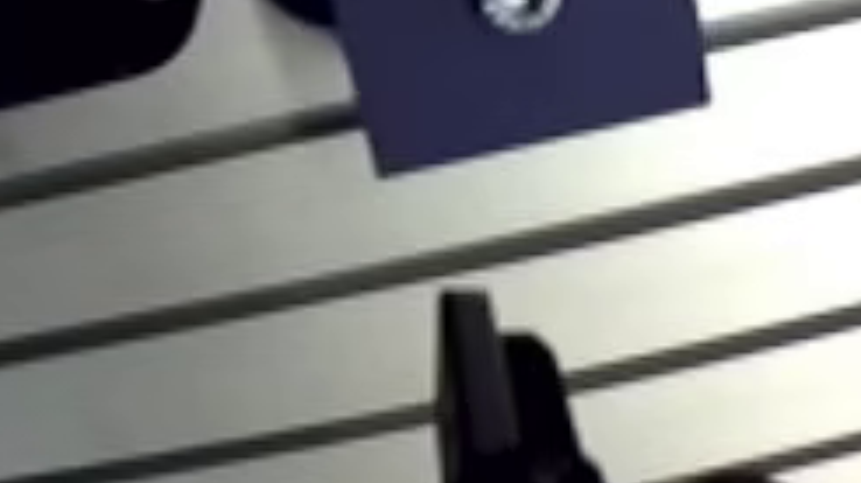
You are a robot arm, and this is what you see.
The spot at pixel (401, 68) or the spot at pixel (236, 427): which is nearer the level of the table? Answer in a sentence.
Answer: Of the spot at pixel (401, 68) and the spot at pixel (236, 427), the spot at pixel (236, 427) is lower.
